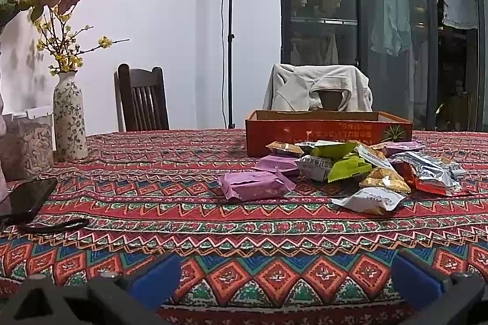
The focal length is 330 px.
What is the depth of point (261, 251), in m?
0.274
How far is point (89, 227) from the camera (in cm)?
30.0
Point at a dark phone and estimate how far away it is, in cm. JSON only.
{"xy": [22, 205], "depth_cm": 32.0}
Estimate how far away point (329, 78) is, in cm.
153.7
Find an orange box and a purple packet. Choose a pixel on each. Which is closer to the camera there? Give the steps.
Orange box: pixel (266, 126), depth ≈ 59.7 cm
Purple packet: pixel (244, 187), depth ≈ 38.5 cm
Depths: 38.5 < 59.7
Answer: purple packet
